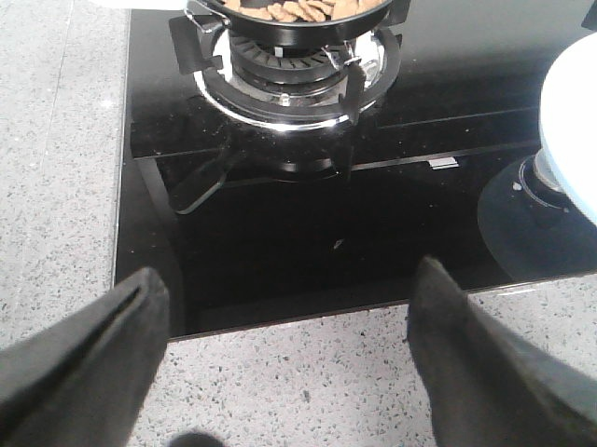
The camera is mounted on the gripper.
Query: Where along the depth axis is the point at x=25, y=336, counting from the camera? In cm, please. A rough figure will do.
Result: 27 centimeters
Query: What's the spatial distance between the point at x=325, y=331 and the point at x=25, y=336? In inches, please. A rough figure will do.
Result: 7 inches
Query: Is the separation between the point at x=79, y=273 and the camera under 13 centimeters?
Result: No
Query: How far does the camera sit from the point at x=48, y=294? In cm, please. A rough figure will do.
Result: 29 centimeters
